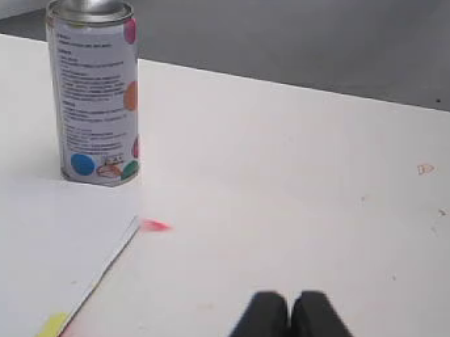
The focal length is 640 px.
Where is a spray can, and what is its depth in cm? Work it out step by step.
Pixel: (92, 33)
Opposite edges: (53, 73), (137, 72)
Span in the image = √((137 - 53)² + (73 - 72)²) = 84 px
Real span ≈ 5.7 cm
Distance from the camera = focal length · real span / span in the image = 640 · 5.7 / 84 = 43.4 cm
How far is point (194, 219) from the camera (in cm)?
47.8
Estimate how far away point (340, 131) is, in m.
0.62
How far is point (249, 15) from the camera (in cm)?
95.3
